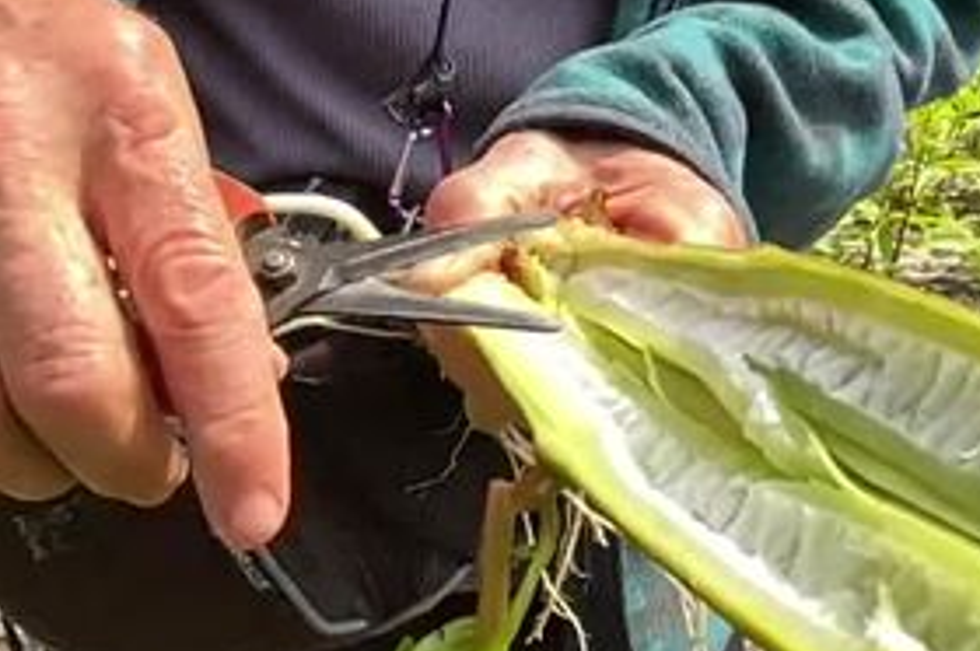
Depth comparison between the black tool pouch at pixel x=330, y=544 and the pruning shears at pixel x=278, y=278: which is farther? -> It would be the black tool pouch.
